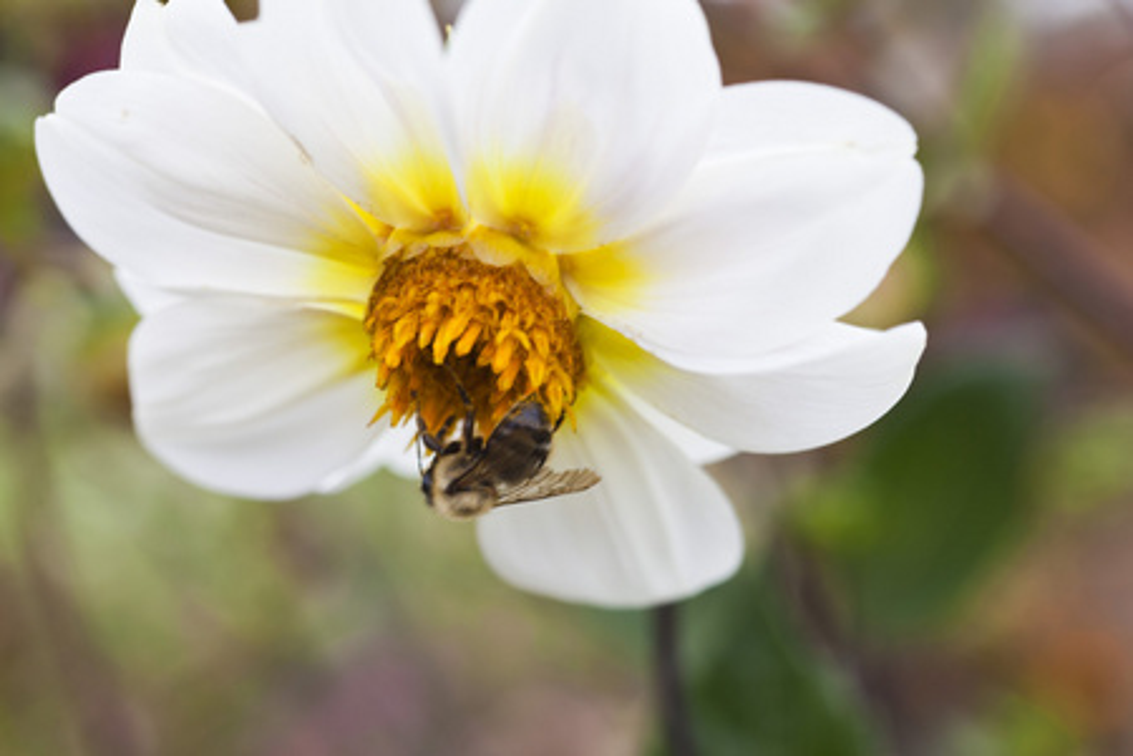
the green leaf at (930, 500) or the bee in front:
The bee.
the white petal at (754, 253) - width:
18 mm.
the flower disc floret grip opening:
22 mm.
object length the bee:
17 mm.
